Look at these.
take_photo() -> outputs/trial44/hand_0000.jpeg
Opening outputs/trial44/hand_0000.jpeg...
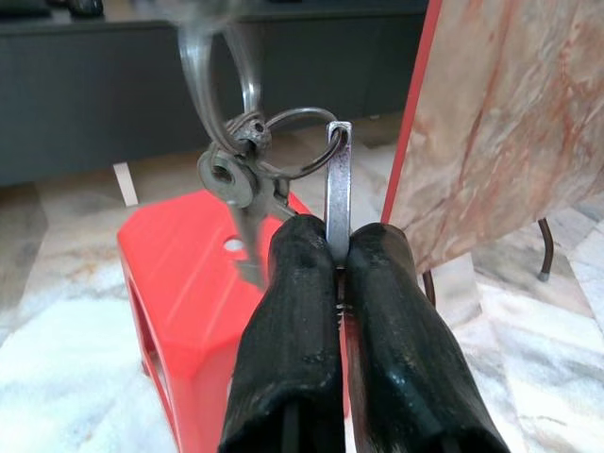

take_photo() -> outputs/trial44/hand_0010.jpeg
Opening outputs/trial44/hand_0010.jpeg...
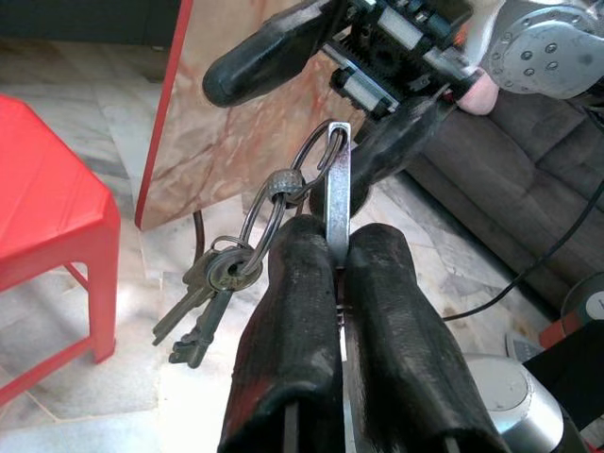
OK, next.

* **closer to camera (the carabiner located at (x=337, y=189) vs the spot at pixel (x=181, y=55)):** carabiner located at (x=337, y=189)
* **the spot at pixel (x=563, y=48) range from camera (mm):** 212
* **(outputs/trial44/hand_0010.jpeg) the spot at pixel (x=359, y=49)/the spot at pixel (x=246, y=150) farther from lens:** spot at pixel (x=246, y=150)
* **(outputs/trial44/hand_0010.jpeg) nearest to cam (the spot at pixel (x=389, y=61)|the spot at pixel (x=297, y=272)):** spot at pixel (x=297, y=272)
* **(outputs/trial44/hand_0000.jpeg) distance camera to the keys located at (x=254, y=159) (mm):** 108
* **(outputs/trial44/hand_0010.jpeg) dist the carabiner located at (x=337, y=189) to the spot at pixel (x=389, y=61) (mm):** 98
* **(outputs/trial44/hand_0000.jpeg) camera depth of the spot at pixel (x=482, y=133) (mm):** 630
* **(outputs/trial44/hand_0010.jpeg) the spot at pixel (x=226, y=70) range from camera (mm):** 140
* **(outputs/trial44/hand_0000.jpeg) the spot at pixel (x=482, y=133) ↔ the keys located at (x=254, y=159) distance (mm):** 620
